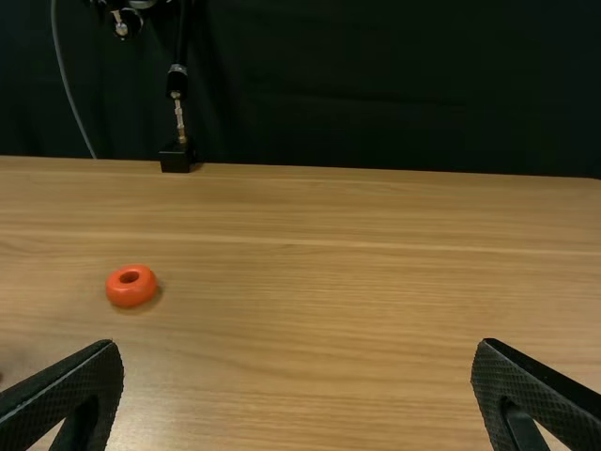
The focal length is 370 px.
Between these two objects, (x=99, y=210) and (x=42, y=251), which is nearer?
(x=42, y=251)

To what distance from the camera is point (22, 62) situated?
66.0 centimetres

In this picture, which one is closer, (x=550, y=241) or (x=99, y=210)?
(x=550, y=241)

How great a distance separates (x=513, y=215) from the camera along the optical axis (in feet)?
1.581

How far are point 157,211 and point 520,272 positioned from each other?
43.1 centimetres

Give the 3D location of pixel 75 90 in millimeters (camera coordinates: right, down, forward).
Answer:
(-413, -258, 680)

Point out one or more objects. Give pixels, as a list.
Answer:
- orange ring [135, 294]

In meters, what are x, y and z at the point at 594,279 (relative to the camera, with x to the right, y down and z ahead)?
(0.308, 0.054, 0.370)

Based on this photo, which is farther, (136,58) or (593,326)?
(136,58)

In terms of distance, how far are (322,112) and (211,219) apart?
1.081 feet

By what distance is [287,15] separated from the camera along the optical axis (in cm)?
59.8

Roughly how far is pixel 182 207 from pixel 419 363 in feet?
1.141

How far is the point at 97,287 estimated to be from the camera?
0.347 meters

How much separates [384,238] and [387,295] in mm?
102

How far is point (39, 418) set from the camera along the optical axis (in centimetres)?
6.7

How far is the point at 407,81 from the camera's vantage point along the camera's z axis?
62.7 centimetres

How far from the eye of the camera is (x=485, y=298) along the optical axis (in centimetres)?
34.2

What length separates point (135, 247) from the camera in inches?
15.94
